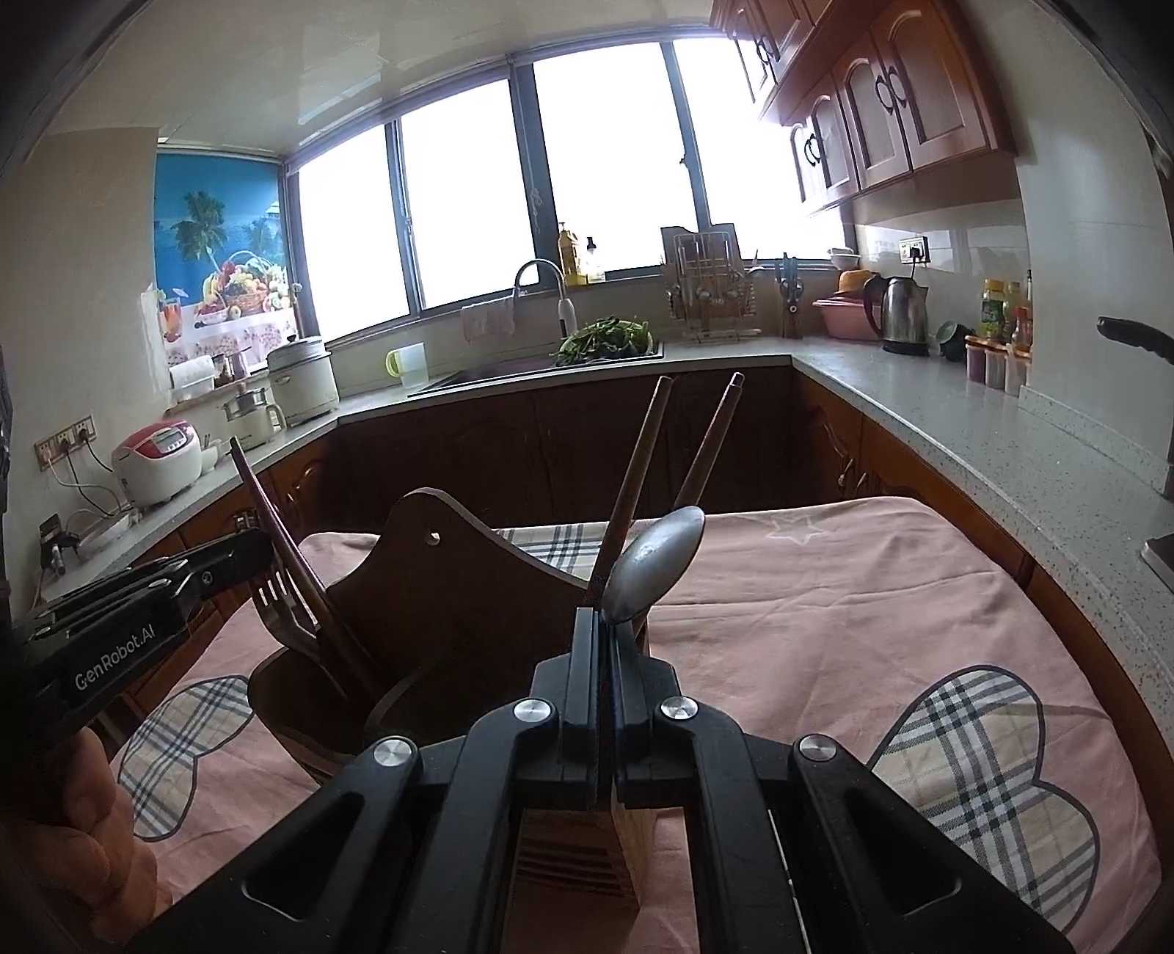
How much does the metal spoon @ (657, 566) measure along its longest side, in mm? A rough figure will do. Answer: around 38 millimeters
Determine the physical width of the metal spoon @ (657, 566). [mm] A rough figure will do. Answer: around 16 millimeters
Tell me which of the fork @ (283, 610) and the metal spoon @ (657, 566) sits nearer to the lens. Answer: the metal spoon
Guess how far the holder @ (441, 588) is from the lens. [mm] A rough figure will do. Answer: around 150 millimeters
